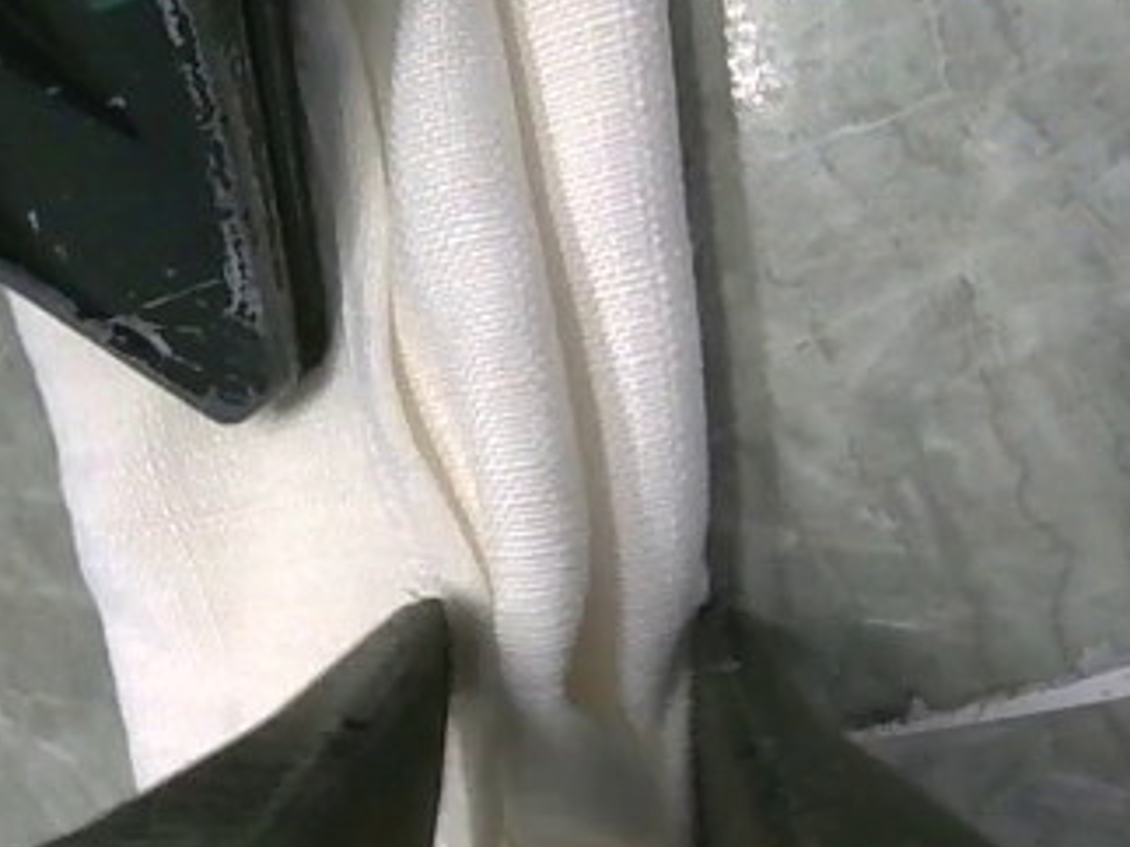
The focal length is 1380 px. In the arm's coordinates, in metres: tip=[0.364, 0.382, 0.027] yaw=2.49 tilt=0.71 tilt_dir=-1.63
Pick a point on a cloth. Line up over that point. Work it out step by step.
Cloth: pixel (491, 453)
Where the gripper would land: (564, 642)
Error right in the picture ≈ -0.002 m
Error up in the picture ≈ 0.024 m
Picture right, in the arm's axes = (cos(yaw), sin(yaw)) = (cos(2.49), sin(2.49)) = (-0.795, 0.606)
Picture up, in the arm's axes = (-sin(yaw), cos(yaw)) = (-0.606, -0.795)
Move = error right × picture right + error up × picture up = -0.002 × (-0.795, 0.606) + 0.024 × (-0.606, -0.795) = (-0.013, -0.020) m
New position = tip + move = (0.364, 0.382) + (-0.013, -0.020) = (0.351, 0.362) m
Length of the move = √((-0.013)² + (-0.020)²) = 0.024 m
Lined up already (within 0.02 m)? 0.024 ≥ 0.02, so no
